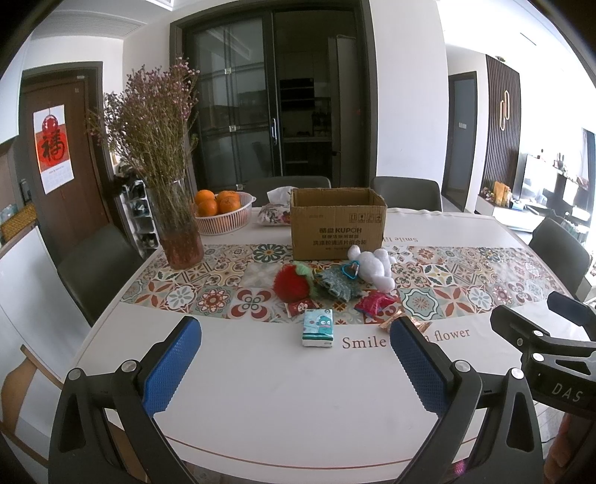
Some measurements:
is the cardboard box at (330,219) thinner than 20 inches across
Yes.
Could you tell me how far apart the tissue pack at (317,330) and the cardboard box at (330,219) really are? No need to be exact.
10 inches.
